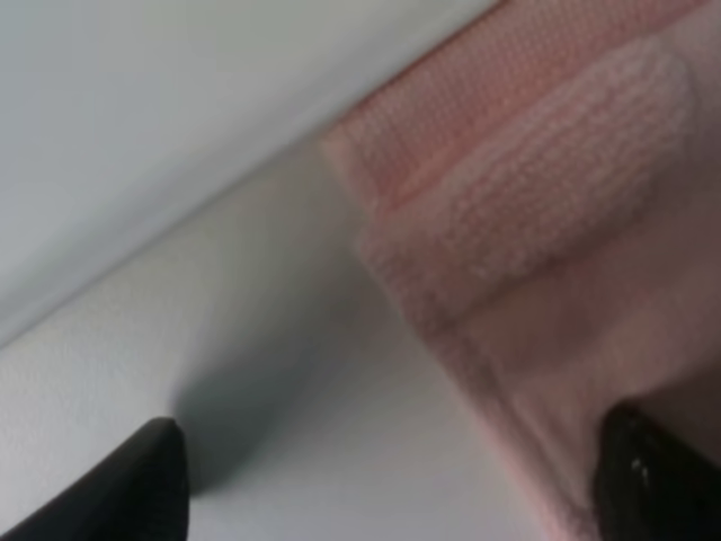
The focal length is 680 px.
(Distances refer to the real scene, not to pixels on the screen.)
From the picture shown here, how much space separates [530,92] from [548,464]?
61 mm

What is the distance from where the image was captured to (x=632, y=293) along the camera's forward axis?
0.11 metres

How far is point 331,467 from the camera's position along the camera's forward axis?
12.3 centimetres

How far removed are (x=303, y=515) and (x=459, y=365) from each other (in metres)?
0.04

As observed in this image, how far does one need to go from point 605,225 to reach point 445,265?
0.03m

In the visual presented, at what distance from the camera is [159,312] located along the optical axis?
0.12 metres

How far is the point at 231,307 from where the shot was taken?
0.380 ft

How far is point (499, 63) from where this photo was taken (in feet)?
0.34

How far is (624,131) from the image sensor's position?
0.10 meters

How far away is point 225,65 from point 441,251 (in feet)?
0.14

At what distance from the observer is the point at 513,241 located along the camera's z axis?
0.10 meters

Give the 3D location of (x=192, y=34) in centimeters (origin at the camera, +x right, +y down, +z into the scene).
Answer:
(-2.6, -3.6, 10.6)

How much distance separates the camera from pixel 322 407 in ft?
0.40

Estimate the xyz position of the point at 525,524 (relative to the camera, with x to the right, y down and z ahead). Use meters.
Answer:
(0.030, 0.047, 0.125)

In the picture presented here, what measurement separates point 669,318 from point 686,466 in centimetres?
3.0

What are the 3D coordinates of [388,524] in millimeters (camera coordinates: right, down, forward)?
(5, 47, 126)

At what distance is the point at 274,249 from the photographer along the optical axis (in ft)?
0.37
